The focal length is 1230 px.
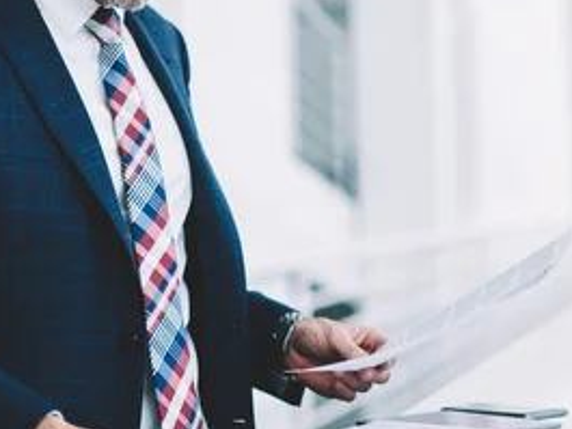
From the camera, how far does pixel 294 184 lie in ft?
13.1

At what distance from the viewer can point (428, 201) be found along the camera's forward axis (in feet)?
19.7

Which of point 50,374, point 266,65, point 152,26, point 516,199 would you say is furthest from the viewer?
point 516,199

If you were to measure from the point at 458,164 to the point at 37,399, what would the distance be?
6.10 metres

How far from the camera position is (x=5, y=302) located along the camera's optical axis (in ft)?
3.35

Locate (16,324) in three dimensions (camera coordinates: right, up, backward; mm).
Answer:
(-222, -90, -1023)

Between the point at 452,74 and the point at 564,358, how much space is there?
5.42 metres

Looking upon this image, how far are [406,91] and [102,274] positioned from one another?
5091mm

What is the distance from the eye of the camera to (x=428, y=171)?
6.04m

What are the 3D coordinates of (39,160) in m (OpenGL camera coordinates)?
(-0.20, 0.05, -1.03)

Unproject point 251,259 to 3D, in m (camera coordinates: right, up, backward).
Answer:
(-0.09, -0.12, -3.22)

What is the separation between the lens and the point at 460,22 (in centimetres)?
706

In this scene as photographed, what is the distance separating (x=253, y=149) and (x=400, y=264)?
9.42 ft

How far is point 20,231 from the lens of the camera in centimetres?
102

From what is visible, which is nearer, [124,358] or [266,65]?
[124,358]

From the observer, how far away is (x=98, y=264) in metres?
1.05

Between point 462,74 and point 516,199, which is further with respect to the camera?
point 516,199

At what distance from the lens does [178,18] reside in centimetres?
289

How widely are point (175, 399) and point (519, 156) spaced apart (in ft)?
24.3

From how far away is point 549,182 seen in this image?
944cm

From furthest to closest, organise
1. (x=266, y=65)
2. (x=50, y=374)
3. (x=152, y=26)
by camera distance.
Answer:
(x=266, y=65) → (x=152, y=26) → (x=50, y=374)

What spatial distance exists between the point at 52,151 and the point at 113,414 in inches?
9.1

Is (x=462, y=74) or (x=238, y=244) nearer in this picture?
(x=238, y=244)
